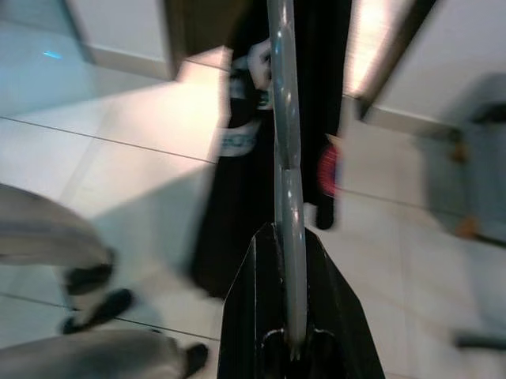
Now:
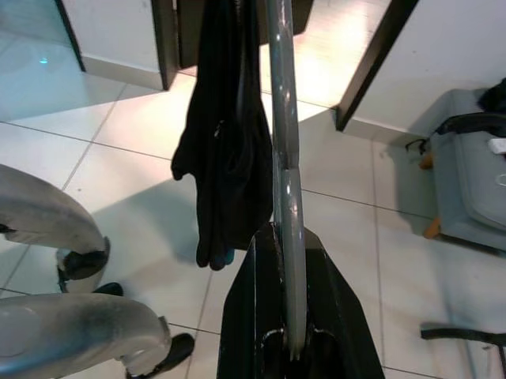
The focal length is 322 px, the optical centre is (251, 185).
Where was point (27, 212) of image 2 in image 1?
[14, 233]
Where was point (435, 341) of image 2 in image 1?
[469, 352]
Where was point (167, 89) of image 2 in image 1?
[174, 79]
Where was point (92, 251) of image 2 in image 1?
[93, 265]
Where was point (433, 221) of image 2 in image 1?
[466, 220]
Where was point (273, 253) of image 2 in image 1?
on the gripper
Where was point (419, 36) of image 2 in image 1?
[456, 13]
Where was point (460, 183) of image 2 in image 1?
[499, 179]
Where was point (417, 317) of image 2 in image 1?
[448, 325]
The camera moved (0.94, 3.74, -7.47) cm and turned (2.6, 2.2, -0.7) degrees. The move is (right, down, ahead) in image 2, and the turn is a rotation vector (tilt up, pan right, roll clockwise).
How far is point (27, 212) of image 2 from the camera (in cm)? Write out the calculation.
Match in image 1: (14, 233)
Lens distortion: small
Corrected for the turn = (14, 233) rotated by (-2.6, -2.2, 0.7) degrees = (-8, 247)
Disparity in x = -8 - 27 = -35 px
Pixels from centre = -8 - 251 = -259 px
Depth = (focal length * move right - pixels from centre * move ahead) / disparity = (322 * 0.94 - (-259) * (-7.47)) / (-35) = (302.68 - 1934.73) / (-35) = -1632.05 / (-35) = 46.6 cm
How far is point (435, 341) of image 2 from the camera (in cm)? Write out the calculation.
Match in image 1: (469, 352)
Lens distortion: small
Corrected for the turn = (469, 352) rotated by (-2.6, -2.2, 0.7) degrees = (454, 369)
Disparity in y = 369 - 341 = 28 px
Pixels from centre = 369 - 185 = 184 px
Depth = (focal length * move down - pixels from centre * move ahead) / disparity = (322 * 3.74 - 184 * (-7.47)) / 28 = (1204.28 - (-1374.48)) / 28 = 2578.76 / 28 = 92.1 cm
